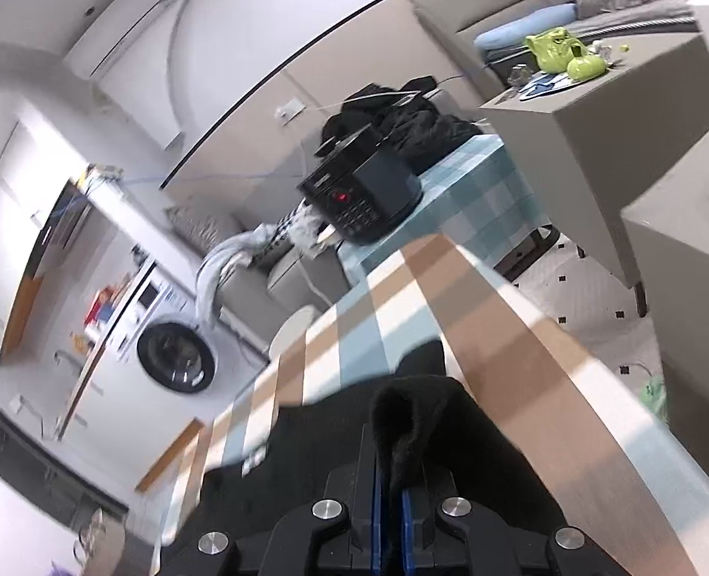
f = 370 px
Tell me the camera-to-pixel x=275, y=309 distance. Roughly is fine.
From the lens, pixel x=275, y=309 is about 1.8 meters away.

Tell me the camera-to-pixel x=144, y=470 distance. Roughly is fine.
From the lens, pixel x=144, y=470 is about 2.5 meters away.

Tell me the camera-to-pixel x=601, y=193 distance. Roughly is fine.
From the lens, pixel x=601, y=193 is about 0.5 meters away.

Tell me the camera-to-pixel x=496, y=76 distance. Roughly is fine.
From the lens, pixel x=496, y=76 is about 2.2 meters away.

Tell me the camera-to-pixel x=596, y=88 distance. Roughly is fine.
From the lens, pixel x=596, y=88 is about 0.4 meters away.

